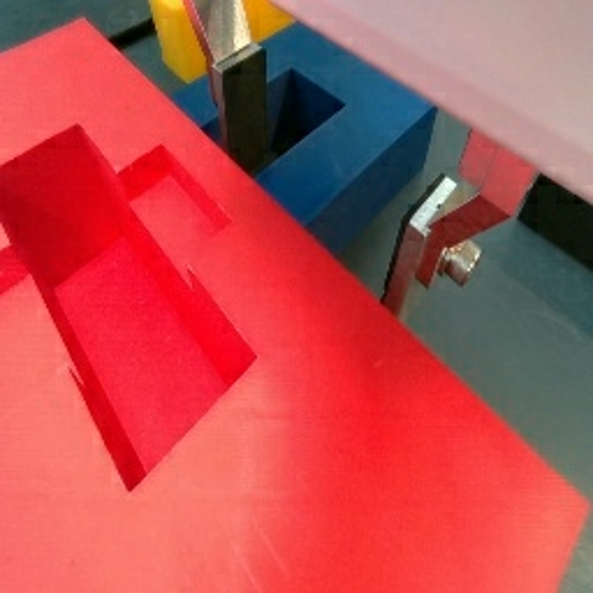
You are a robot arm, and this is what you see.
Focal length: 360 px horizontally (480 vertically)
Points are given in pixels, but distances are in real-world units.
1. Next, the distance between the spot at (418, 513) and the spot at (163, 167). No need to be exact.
My estimate is 11 cm.
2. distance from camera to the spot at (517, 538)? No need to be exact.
7 cm or so.
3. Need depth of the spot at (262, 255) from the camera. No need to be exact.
10 cm from the camera.
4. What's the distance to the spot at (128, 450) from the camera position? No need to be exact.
Around 11 cm.
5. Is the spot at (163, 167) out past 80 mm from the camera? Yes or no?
Yes
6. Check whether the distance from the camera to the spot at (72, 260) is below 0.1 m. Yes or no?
No
